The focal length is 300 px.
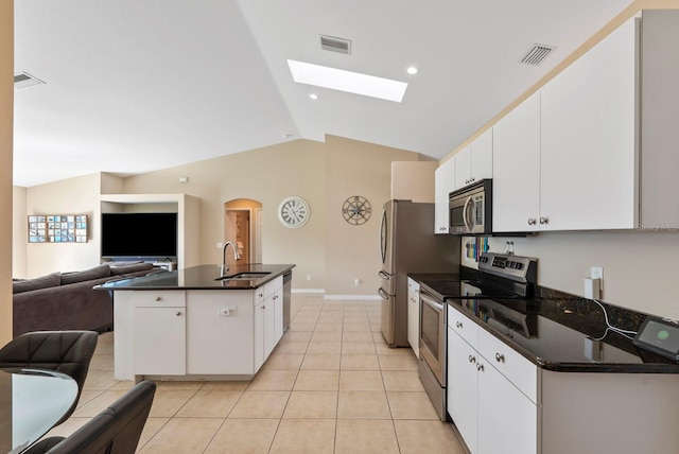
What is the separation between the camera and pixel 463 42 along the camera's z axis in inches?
99.7

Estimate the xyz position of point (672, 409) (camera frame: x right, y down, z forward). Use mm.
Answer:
(1128, 621, 1011)

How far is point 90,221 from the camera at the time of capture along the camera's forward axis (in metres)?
6.84

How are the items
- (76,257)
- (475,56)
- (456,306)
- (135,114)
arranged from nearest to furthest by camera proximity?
(456,306)
(475,56)
(135,114)
(76,257)

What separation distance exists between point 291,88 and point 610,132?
4.15 metres

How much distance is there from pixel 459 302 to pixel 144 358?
8.44ft

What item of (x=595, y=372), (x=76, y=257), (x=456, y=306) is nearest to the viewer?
(x=595, y=372)

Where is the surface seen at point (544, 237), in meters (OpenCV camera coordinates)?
(1.35, 0.07, 1.96)

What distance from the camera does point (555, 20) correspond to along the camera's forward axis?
2025 millimetres

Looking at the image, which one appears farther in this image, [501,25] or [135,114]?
[135,114]

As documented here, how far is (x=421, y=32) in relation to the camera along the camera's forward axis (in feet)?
8.40

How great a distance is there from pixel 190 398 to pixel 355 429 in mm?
1359

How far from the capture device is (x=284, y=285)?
151 inches

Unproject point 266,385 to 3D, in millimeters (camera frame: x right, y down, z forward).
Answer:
(-630, 1376, 2586)

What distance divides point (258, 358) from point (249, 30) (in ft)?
11.0

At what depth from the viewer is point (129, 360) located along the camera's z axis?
258 centimetres

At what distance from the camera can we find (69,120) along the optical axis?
4.49 metres

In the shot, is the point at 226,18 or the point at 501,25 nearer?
the point at 501,25

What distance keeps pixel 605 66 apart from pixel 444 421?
7.16 feet

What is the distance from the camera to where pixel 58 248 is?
688 cm

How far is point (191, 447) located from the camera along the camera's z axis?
1850 millimetres

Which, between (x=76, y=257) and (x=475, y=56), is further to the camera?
(x=76, y=257)

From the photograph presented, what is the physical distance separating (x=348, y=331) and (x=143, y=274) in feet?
10.5
